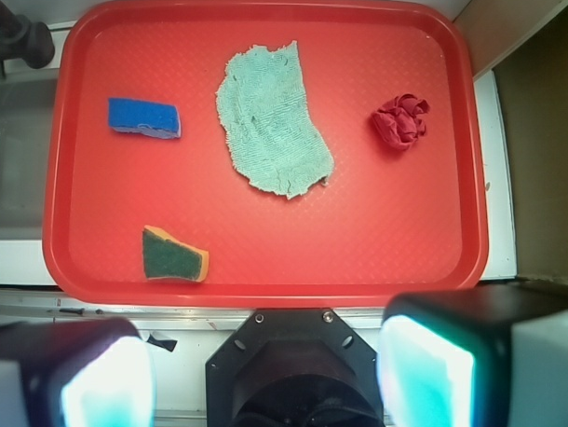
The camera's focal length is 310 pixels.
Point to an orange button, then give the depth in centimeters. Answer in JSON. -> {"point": null, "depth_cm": null}
So how far is the spot at pixel (x=335, y=226) from the spot at pixel (x=383, y=220) in centimeters? No need to be exact. Answer in JSON. -> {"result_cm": 5}
Do you see a blue sponge anywhere? Answer in JSON. -> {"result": true}
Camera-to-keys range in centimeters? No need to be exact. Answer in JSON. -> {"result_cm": null}
